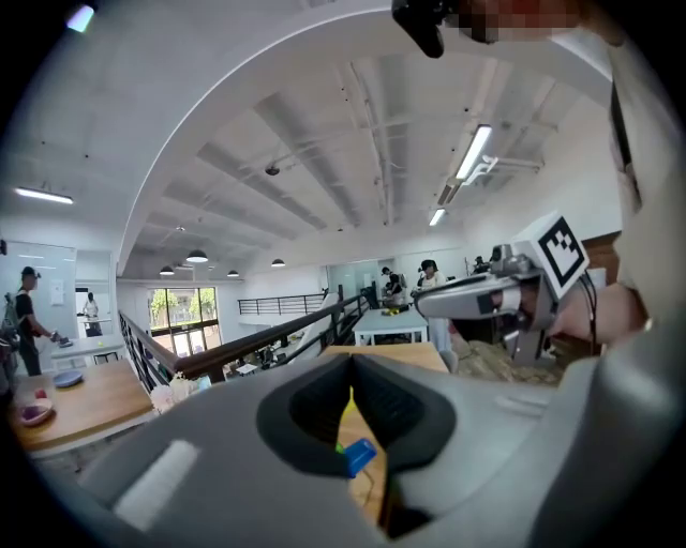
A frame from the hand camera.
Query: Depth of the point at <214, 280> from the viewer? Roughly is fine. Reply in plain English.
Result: The camera is separated from the point at <214, 280> by 596 cm.
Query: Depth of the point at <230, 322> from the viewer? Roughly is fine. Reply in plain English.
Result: The camera is separated from the point at <230, 322> by 681 cm.
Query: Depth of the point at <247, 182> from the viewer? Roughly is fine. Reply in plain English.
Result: The camera is separated from the point at <247, 182> by 301 cm.
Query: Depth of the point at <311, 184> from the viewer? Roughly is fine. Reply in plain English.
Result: The camera is separated from the point at <311, 184> by 369 cm.
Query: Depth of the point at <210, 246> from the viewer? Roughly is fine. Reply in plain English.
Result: The camera is separated from the point at <210, 246> by 541 cm.
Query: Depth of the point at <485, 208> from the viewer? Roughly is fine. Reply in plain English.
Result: The camera is separated from the point at <485, 208> by 372 cm.
